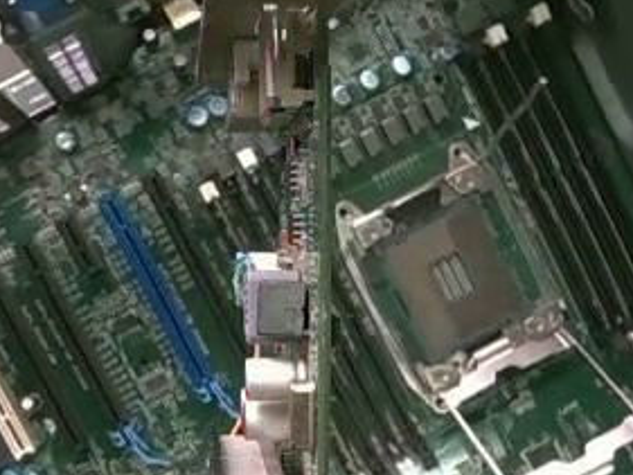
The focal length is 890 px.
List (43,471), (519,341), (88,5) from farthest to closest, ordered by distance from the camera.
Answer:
(519,341), (43,471), (88,5)

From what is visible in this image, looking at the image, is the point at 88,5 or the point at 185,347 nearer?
the point at 88,5

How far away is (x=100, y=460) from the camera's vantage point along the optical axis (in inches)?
14.75

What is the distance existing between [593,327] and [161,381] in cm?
19.2

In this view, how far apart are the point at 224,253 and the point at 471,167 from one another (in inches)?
4.46

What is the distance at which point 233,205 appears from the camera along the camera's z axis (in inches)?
15.02

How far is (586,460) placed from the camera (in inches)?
13.93

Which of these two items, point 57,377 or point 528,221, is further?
point 528,221

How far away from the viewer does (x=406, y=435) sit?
1.280 ft

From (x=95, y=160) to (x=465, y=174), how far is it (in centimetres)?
15.9

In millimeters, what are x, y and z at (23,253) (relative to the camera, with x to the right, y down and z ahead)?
(-123, 6, 364)

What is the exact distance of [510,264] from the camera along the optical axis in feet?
1.32

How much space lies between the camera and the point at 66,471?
0.37 meters

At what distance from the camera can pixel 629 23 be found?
1.211 feet

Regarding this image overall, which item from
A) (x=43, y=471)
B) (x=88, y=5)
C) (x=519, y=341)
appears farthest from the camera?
(x=519, y=341)

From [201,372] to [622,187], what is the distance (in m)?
0.20

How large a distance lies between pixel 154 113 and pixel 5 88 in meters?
0.09

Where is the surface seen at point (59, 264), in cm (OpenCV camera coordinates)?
(-11.1, 1.2, 37.4)

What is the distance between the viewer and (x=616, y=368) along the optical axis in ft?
1.34

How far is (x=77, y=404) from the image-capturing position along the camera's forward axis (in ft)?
1.23

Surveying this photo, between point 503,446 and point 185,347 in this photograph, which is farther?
point 503,446

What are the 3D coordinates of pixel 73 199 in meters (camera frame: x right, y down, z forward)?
(-0.105, -0.017, 0.375)

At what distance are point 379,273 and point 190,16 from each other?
0.14 m
